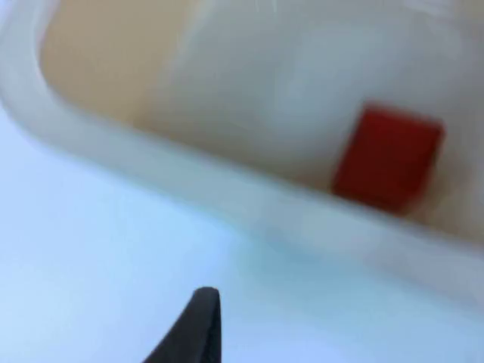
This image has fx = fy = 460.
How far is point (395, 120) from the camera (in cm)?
29.0
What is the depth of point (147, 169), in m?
0.190
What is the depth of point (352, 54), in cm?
33.6
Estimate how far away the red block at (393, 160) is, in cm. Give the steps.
Actual size ≈ 5.1 cm
Opposite edges: (348, 145), (430, 173)
Size in pixels = sqrt((430 - 348)^2 + (173 - 145)^2) = 87 px
Distance from the camera = focal length * actual size / size in pixels = 460 * 5.1 / 87 = 27.0 cm
